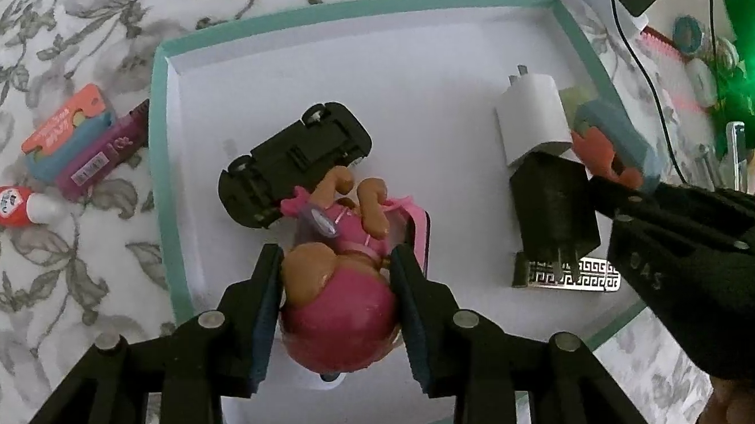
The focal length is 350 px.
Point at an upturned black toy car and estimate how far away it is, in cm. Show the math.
Pixel: (295, 161)
Endpoints: (227, 211), (356, 117)
Size in the image = sqrt((356 - 227)^2 + (211 - 117)^2) = 160 px
True size ≈ 7.7 cm
Depth = focal length * true size / size in the image = 350 * 7.7 / 160 = 16.8 cm
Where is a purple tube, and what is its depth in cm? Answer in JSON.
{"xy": [104, 156], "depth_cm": 17.5}
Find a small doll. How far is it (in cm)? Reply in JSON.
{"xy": [341, 321], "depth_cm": 9.1}
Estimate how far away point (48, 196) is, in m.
0.175
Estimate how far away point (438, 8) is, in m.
0.214
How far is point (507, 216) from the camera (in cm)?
18.5
